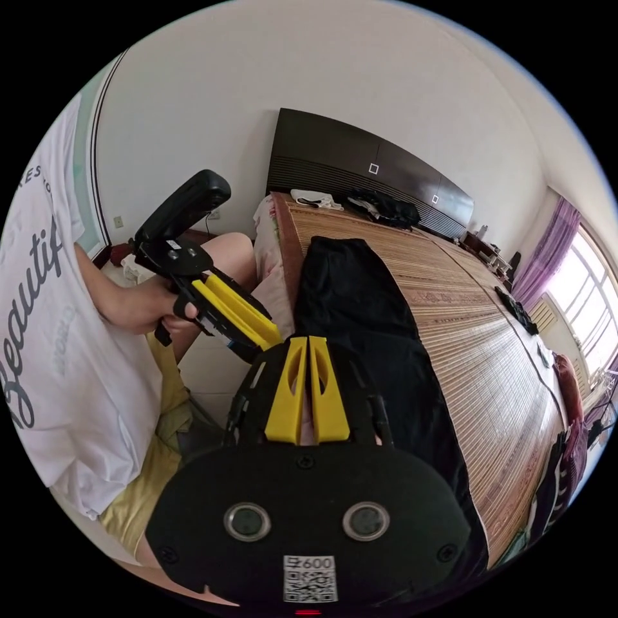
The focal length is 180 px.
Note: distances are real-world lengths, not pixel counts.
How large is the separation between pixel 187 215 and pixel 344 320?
305 mm

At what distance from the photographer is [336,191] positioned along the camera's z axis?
1168 millimetres

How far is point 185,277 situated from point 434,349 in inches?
19.31

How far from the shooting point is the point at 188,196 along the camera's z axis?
0.12 metres

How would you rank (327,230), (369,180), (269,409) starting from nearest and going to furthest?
(269,409), (327,230), (369,180)

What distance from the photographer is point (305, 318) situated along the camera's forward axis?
0.33m

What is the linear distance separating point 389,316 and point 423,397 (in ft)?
0.62

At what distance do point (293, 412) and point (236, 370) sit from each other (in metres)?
0.94

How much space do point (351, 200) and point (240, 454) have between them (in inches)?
56.64

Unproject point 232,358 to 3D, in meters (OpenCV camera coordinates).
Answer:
(-0.408, 0.234, 0.924)

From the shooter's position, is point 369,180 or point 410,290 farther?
point 369,180

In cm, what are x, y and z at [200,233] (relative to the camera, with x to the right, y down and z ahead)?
(-91.3, -70.6, 130.5)

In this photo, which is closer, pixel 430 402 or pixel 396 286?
pixel 430 402

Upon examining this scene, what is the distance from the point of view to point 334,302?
1.227ft

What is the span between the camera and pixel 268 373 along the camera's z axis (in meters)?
0.08

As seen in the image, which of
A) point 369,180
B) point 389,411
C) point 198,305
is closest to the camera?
point 198,305

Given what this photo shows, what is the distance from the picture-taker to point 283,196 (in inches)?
37.65

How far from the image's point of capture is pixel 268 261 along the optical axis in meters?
0.51

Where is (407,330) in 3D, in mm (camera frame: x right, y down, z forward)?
(225, 33, 372)

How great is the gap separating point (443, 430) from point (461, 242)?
8.287ft

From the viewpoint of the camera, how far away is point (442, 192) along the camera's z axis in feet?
4.14

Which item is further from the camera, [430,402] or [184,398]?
[184,398]

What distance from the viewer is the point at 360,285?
1.419 ft
